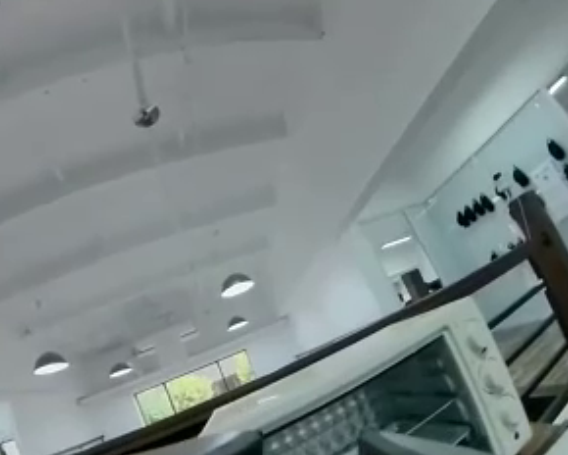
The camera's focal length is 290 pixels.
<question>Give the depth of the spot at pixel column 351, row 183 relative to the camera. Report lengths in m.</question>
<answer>About 2.892 m from the camera.</answer>
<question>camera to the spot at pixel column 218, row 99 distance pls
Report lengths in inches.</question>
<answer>Close to 118.9 in.</answer>
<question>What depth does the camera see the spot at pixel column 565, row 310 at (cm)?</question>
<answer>About 114.7 cm from the camera.</answer>
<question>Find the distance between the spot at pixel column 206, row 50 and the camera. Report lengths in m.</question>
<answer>It's about 2.491 m away.</answer>
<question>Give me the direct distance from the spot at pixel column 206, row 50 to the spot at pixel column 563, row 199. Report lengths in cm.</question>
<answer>My estimate is 382.4 cm.</answer>
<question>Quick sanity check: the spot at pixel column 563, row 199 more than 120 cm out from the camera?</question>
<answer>Yes</answer>
